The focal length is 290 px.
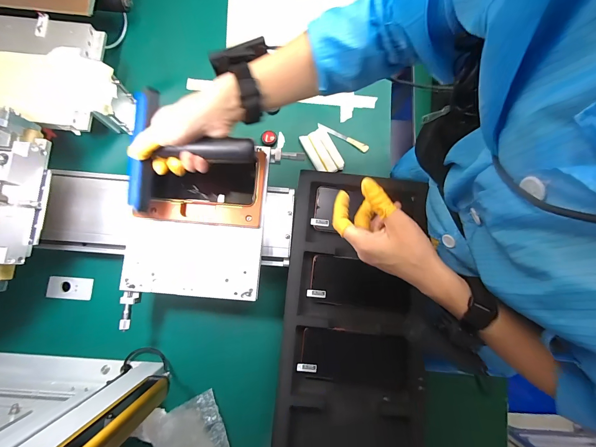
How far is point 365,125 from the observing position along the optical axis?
0.591 meters

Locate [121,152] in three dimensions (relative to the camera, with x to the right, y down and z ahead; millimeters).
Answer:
(-336, -136, 552)

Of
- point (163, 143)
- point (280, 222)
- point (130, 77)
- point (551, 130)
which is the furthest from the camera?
point (130, 77)

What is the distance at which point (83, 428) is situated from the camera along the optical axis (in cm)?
27.2

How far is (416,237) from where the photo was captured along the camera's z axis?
294 millimetres

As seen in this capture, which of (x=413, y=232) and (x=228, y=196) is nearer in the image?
(x=413, y=232)

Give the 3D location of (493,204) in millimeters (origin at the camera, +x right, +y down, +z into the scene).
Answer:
(164, -16, 244)

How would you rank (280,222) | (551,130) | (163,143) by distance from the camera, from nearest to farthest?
(551,130)
(163,143)
(280,222)

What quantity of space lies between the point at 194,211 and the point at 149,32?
436 mm

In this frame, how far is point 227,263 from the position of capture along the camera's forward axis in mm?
434

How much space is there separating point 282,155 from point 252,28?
374 mm

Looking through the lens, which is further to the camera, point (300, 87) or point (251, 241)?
point (251, 241)

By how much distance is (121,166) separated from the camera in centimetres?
55.4

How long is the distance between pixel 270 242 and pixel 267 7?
52.7 cm

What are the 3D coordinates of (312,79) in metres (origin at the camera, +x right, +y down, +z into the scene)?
(0.017, -0.161, 0.326)

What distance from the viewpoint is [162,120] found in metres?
0.327

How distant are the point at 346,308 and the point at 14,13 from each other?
71.1 cm

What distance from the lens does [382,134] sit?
0.584 metres

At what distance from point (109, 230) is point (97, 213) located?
0.120ft

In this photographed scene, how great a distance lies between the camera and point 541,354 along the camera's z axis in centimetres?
26.3

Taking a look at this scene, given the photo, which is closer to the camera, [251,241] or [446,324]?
[446,324]

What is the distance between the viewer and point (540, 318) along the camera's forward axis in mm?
217

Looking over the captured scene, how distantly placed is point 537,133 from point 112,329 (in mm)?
633
